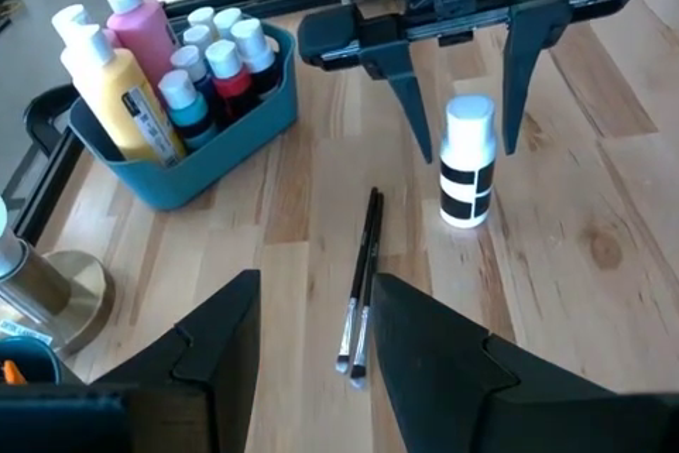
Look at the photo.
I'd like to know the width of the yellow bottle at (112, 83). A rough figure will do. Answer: Around 5 centimetres.
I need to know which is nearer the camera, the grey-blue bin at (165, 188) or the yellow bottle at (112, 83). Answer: The yellow bottle.
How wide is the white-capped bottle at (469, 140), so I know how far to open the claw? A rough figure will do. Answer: Around 3 centimetres.
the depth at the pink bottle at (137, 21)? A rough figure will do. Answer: Around 38 centimetres.
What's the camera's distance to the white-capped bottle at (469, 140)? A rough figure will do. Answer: Around 27 centimetres.
